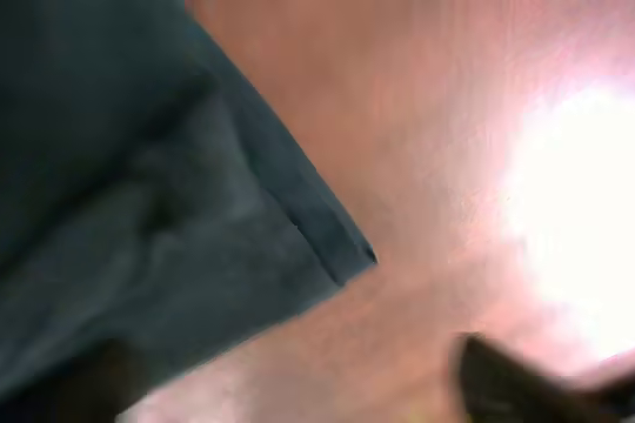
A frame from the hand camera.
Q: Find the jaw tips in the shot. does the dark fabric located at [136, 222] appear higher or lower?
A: higher
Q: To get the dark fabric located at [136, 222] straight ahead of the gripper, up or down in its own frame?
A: down
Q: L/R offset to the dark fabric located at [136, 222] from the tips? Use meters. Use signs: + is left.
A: +0.095
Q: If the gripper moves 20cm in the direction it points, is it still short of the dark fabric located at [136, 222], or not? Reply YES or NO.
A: NO
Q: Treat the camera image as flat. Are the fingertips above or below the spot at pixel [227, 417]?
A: above
